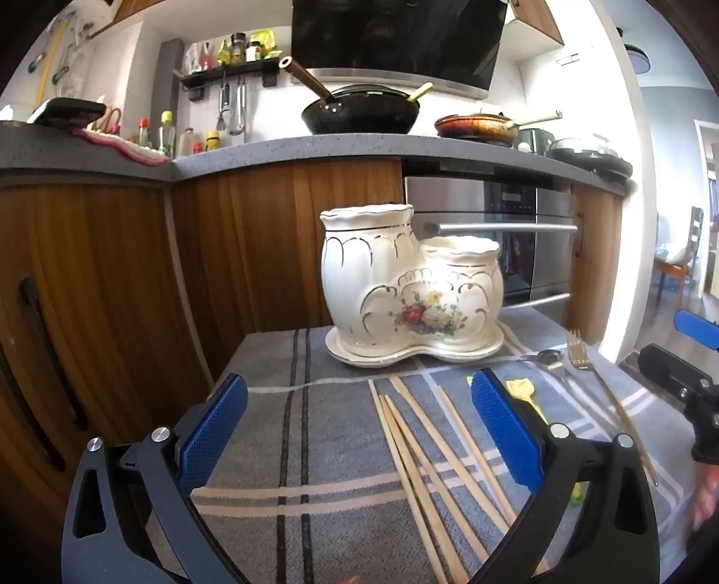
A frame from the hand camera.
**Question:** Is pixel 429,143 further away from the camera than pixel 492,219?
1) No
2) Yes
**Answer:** 1

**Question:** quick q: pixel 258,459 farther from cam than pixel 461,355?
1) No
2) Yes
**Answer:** 1

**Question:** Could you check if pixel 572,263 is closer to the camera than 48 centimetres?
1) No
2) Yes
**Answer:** 1

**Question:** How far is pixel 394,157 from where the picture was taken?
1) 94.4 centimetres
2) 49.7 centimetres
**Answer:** 2

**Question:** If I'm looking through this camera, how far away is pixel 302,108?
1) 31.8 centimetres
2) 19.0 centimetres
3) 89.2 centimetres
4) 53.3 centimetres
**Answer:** 3

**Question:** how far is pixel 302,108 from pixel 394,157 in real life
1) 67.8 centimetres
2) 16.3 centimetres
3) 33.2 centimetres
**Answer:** 1

